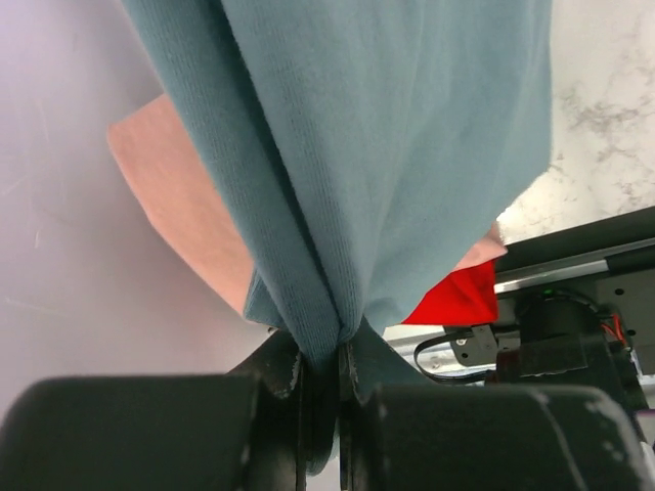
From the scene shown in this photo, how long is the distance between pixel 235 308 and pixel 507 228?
0.818 ft

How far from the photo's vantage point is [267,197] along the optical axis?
3.14 inches

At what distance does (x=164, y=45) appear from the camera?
6.6cm

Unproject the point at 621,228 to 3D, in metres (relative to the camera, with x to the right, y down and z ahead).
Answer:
(0.227, -0.015, 0.312)

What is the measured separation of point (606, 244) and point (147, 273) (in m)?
0.401

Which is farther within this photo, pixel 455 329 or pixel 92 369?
pixel 455 329

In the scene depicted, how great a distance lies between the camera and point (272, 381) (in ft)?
0.228

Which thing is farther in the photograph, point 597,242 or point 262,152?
point 597,242

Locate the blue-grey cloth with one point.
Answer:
(379, 153)

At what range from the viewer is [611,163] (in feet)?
0.969

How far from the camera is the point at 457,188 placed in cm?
18.5

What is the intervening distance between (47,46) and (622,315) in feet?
1.795

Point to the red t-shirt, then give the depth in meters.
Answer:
(461, 299), 0.299 meters

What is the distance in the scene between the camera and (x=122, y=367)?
0.333 metres

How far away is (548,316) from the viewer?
31.3 cm

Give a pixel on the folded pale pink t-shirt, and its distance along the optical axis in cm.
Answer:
(189, 220), 33.0 cm

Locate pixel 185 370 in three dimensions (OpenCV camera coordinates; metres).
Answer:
(-0.141, 0.119, 0.383)

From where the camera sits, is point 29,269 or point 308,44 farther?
point 29,269

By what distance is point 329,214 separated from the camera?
84 mm

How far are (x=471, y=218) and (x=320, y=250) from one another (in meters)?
0.135
